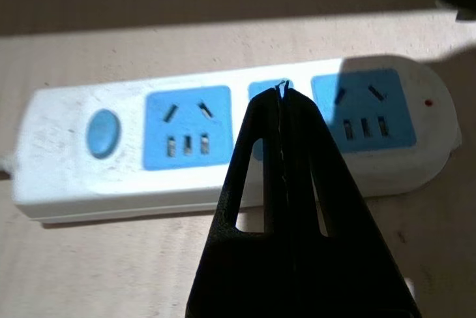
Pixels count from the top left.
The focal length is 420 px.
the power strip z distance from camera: 6 inches
